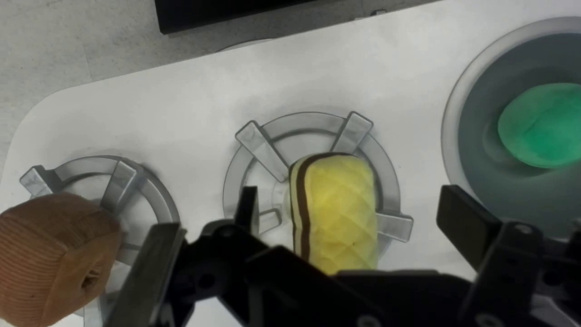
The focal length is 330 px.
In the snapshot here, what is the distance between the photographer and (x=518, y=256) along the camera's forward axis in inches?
3.70

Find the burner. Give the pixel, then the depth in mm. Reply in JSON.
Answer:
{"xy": [313, 120], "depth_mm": 243}

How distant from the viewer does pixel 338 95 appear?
0.249 metres

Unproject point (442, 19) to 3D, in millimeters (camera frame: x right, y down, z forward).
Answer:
(109, -104, 239)

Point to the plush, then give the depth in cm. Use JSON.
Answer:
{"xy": [340, 209], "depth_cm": 17.8}

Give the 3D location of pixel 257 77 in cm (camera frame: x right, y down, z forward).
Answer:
(-2.6, -6.7, 25.6)

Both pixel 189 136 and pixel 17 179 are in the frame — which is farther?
pixel 17 179

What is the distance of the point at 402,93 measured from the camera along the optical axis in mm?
244

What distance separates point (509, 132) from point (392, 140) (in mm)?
92

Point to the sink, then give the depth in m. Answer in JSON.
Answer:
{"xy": [450, 126], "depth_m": 0.235}

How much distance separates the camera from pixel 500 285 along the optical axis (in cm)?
8.2

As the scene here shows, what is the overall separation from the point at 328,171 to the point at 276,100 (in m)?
0.095

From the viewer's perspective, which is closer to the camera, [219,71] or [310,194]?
[310,194]

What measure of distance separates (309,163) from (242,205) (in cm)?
6.5

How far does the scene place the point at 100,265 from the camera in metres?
0.228

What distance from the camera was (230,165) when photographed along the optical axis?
248mm

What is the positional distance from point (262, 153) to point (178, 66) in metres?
0.104

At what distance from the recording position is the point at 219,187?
0.863 feet

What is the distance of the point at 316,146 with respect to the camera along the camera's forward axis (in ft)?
0.814
